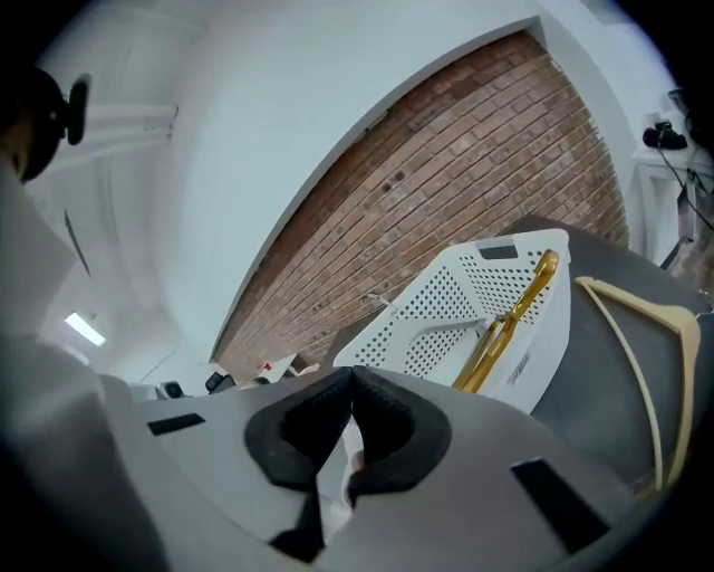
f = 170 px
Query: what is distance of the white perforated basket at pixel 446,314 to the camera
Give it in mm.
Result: Estimated at 357 millimeters.
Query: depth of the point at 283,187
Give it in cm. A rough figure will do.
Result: 63 centimeters.
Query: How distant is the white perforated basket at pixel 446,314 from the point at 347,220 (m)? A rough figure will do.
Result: Roughly 0.60 meters in a straight line.
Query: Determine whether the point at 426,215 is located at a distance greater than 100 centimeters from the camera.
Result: no
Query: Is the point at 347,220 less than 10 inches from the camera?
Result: no
